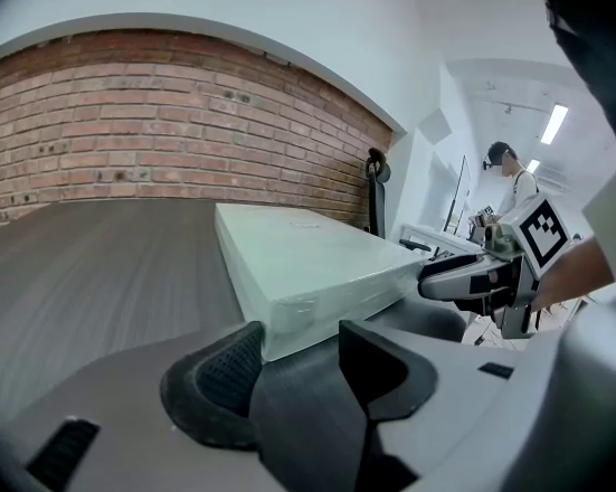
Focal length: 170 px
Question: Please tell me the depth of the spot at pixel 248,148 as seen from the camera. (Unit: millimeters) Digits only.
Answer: 633

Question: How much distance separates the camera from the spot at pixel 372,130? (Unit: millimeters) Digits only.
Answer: 970

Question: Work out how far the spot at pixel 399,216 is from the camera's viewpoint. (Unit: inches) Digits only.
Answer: 46.2

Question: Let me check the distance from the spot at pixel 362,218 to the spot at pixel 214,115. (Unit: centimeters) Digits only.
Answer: 113.3

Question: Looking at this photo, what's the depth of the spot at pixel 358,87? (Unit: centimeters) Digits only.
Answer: 63.7

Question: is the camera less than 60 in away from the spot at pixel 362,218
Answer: Yes

